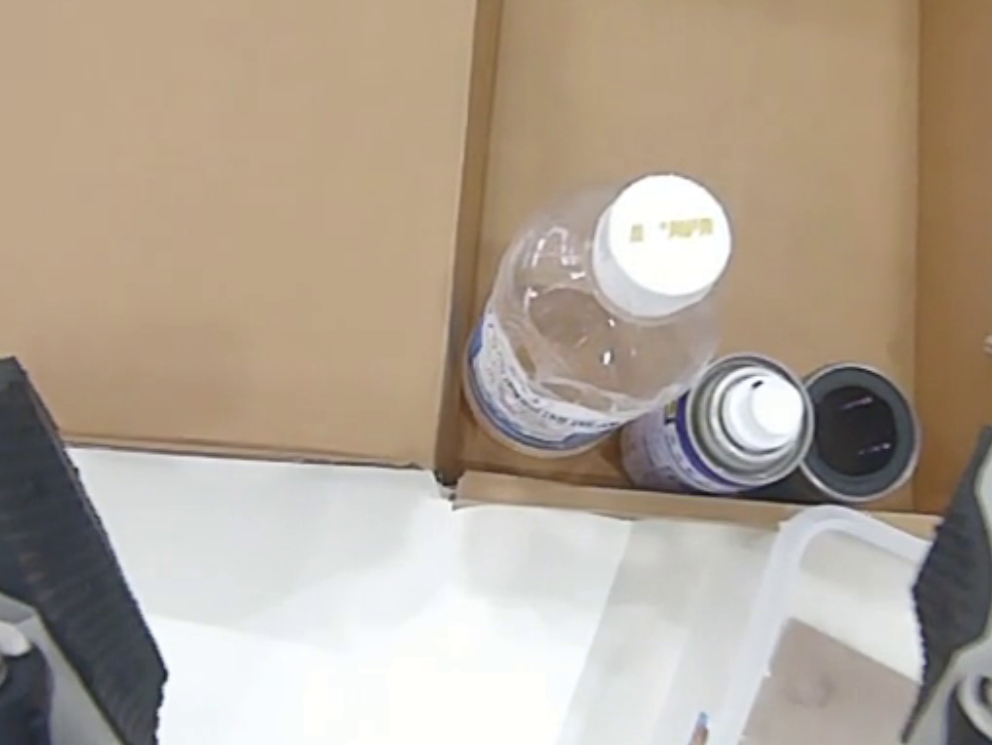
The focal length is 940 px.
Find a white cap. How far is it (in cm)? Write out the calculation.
Pixel: (655, 252)
Opposite edges: (661, 174), (661, 316)
Size in pixels = 316 - 174 = 142 px
Real size ≈ 3.4 cm
Distance = focal length · real size / size in pixels = 940 · 3.4 / 142 = 22.5 cm
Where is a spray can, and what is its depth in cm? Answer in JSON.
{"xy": [733, 431], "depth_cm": 29.4}
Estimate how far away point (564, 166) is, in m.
0.407
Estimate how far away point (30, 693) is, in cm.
8.2
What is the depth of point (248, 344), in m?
0.323
